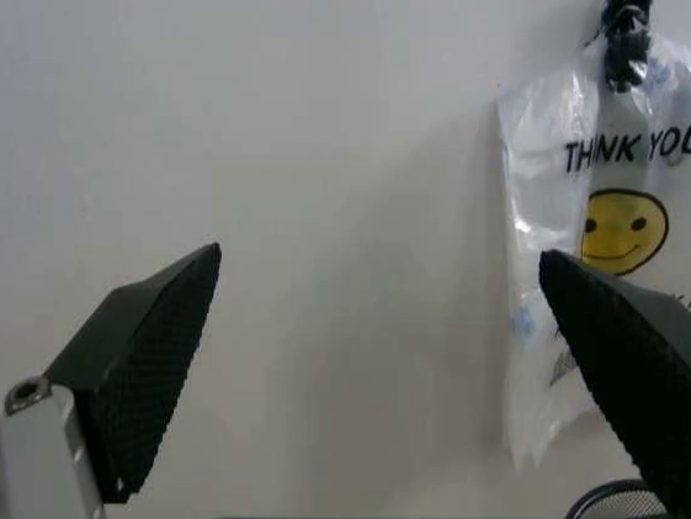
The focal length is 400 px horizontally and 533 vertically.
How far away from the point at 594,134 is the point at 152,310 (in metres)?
0.49

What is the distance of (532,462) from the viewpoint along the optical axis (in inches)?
18.24

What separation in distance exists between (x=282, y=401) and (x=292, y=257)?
153mm

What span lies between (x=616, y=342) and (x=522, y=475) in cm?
58.6

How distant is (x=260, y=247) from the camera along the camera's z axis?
48.4 cm

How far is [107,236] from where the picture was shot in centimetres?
46.8

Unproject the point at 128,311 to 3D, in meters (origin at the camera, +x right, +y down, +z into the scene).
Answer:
(-0.048, 0.009, 0.088)

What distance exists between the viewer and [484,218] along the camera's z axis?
0.49 meters

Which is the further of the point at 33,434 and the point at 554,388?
the point at 554,388

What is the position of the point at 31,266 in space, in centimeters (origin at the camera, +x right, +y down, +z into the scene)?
(-37.1, 0.7, 47.2)

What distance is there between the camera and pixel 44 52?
0.42 m

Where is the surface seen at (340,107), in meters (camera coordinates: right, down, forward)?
(-0.005, -0.127, 0.451)

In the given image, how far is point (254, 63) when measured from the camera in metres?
0.43

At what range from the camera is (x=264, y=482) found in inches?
22.32

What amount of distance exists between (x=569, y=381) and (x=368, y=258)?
287 mm

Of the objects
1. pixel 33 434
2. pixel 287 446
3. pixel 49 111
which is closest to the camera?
pixel 33 434

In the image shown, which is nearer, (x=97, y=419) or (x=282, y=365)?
(x=97, y=419)

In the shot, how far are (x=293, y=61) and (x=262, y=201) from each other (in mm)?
123

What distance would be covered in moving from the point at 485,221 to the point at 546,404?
0.598 feet

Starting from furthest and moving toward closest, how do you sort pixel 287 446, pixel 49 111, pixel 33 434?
pixel 287 446
pixel 49 111
pixel 33 434

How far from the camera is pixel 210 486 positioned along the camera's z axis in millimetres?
563

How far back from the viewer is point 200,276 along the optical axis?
0.11 m

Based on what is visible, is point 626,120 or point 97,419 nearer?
point 97,419
